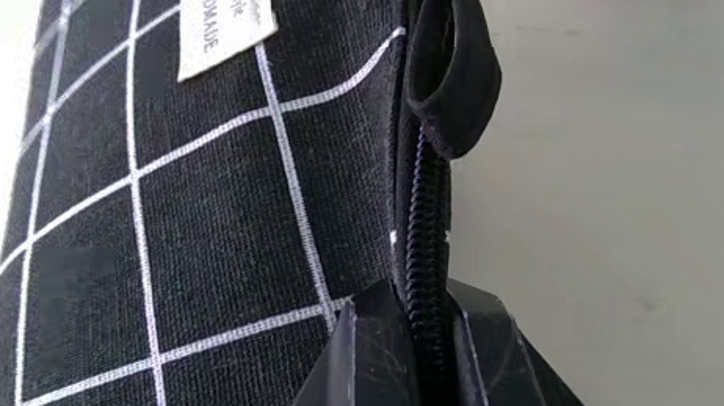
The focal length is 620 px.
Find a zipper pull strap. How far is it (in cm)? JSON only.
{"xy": [453, 72], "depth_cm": 8.3}
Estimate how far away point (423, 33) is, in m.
0.092
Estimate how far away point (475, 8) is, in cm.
8.9
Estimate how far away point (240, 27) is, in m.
0.153
